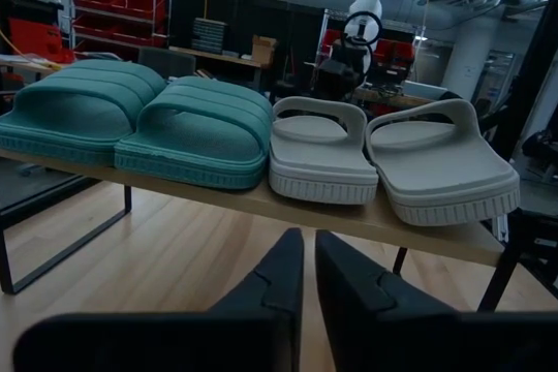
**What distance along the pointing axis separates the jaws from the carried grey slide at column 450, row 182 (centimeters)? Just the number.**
10.8

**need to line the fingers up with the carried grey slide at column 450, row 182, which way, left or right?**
right

